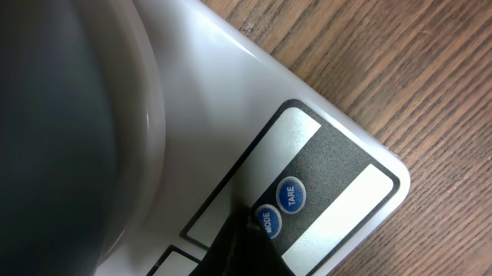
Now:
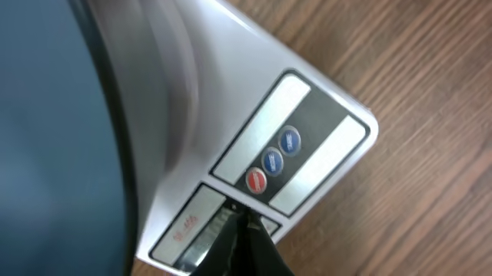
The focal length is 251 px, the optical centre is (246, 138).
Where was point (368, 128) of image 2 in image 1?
[397, 180]
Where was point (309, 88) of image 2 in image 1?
[319, 125]
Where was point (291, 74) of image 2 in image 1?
[296, 107]
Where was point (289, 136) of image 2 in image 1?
[291, 190]
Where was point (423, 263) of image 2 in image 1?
out of view
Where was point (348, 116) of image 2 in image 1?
[370, 164]
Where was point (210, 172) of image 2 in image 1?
[182, 234]
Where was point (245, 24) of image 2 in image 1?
[233, 38]
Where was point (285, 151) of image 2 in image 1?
[285, 208]
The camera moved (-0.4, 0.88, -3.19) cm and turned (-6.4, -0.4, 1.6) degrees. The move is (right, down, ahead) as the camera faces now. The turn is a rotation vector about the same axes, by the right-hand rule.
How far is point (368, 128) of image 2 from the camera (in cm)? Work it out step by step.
Match in image 1: (397, 180)
Lens distortion: small
Without the rotation = (397, 180) rotated by (6.4, 0.4, -1.6) degrees = (398, 148)
Parallax in x = 398 - 368 = 30 px
Pixels from centre = 398 - 246 = 152 px
Depth = (focal length × move right - pixels from centre × move ahead) / parallax = (251 × (-0.4) - 152 × (-3.19)) / 30 = (-100.4 - (-484.88)) / 30 = 384.48 / 30 = 12.8 cm
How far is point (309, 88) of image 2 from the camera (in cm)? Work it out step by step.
Match in image 1: (319, 125)
Lens distortion: small
Without the rotation = (319, 125) rotated by (6.4, 0.4, -1.6) degrees = (321, 94)
Parallax in x = 321 - 309 = 12 px
Pixels from centre = 321 - 246 = 75 px
Depth = (focal length × move right - pixels from centre × move ahead) / parallax = (251 × (-0.4) - 75 × (-3.19)) / 12 = (-100.4 - (-239.25)) / 12 = 138.85 / 12 = 11.6 cm
